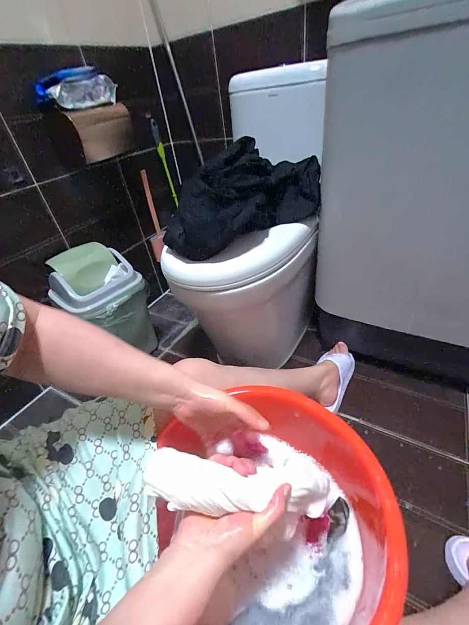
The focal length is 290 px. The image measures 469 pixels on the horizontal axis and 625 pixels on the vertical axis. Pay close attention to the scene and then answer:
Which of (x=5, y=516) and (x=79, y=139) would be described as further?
(x=79, y=139)

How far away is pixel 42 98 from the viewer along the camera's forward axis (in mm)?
784

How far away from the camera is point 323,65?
0.741m

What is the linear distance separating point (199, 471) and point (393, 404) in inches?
28.71

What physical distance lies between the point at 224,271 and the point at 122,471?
1.285ft

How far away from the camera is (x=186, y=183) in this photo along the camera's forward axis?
1385 millimetres

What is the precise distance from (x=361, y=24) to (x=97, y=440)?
0.811 meters

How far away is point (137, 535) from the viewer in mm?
365

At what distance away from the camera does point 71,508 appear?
0.397 m

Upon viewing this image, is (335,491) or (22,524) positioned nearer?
(22,524)

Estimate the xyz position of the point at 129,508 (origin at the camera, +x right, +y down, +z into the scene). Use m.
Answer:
(-0.141, 0.264, 0.388)

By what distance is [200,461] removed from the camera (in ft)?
1.094

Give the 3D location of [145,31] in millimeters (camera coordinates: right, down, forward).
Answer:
(-352, -1105, 1135)

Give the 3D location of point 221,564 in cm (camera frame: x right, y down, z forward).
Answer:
(-1.3, 25.2, 28.8)

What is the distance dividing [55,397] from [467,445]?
4.036 ft

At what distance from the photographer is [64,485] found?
0.409 meters

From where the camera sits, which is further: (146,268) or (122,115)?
(146,268)

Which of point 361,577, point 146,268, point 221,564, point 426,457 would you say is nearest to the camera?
point 221,564

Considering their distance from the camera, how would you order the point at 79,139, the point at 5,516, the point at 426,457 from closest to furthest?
the point at 5,516
the point at 426,457
the point at 79,139

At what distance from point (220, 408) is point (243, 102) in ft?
3.111

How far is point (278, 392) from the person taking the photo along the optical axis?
0.508 meters

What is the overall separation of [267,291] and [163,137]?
2.795 feet

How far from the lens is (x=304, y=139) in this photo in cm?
99.9
